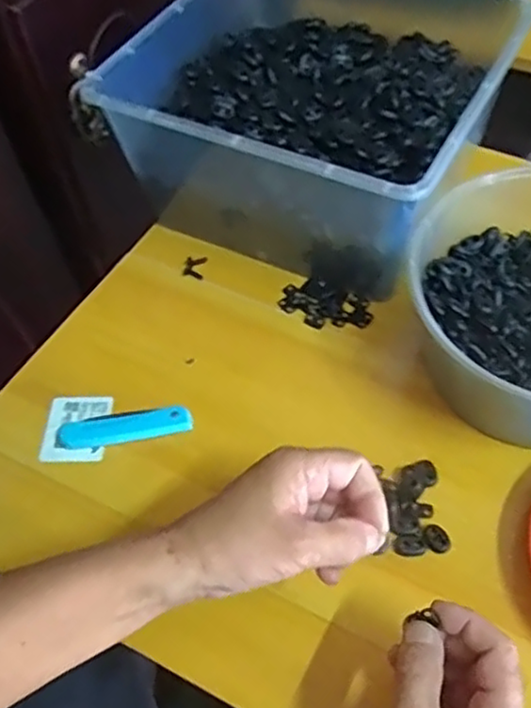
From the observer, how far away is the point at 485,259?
0.56 meters

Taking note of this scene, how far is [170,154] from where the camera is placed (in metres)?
0.62

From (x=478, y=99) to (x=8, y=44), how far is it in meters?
0.39

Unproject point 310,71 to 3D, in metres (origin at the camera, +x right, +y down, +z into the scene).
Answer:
(0.043, -0.261, 0.642)

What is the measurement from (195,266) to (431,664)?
0.41 m

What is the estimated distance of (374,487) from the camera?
38.0cm

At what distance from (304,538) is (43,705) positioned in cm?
29.0

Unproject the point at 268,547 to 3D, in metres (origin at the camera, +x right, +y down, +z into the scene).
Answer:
(0.002, 0.101, 0.340)

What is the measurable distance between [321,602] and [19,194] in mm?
511

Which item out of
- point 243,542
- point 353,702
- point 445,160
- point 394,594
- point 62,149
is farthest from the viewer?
point 62,149

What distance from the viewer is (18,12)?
0.60 m

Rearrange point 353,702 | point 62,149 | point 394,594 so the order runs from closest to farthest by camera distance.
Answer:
point 353,702, point 394,594, point 62,149

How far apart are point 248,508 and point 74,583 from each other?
0.325ft

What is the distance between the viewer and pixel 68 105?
0.67m

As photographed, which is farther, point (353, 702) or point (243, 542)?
point (353, 702)

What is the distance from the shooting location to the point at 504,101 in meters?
1.66

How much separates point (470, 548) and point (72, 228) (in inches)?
21.79

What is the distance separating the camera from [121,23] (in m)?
0.69

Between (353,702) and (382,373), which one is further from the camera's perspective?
(382,373)

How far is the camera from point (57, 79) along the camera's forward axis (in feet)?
2.15

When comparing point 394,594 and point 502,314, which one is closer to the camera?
point 394,594

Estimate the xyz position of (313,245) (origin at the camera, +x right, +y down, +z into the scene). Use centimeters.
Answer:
(4.6, -10.1, 63.2)

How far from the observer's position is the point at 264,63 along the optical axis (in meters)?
0.65
